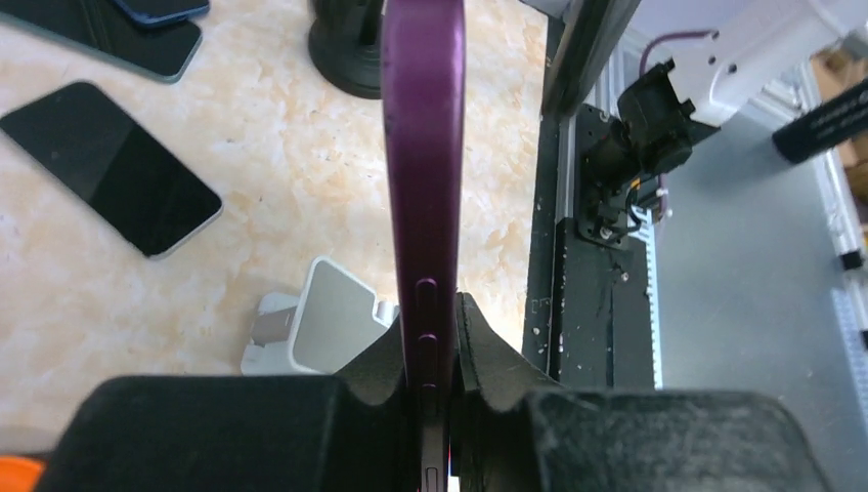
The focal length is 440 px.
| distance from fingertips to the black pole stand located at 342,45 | 38.0 cm |
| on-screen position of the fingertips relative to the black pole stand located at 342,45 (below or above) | below |
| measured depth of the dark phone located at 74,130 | 32.7 cm |
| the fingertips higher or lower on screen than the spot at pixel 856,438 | higher |
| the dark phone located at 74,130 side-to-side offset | left by 27.5 cm |
